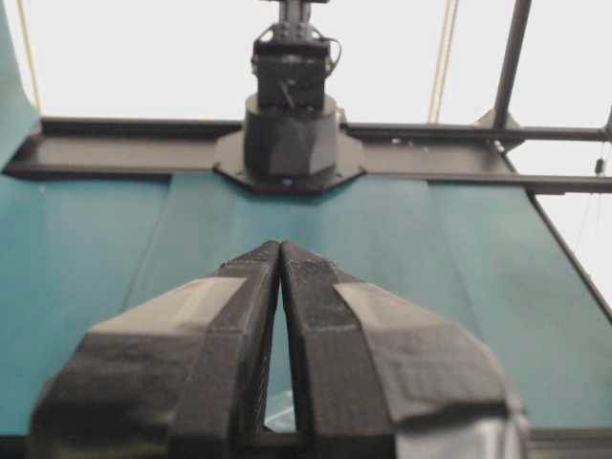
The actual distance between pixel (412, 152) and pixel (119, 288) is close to 19.4 inches.
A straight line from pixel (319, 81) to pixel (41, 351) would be 17.8 inches long.
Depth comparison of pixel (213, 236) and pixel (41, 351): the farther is pixel (213, 236).
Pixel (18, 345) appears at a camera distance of 21.6 inches.
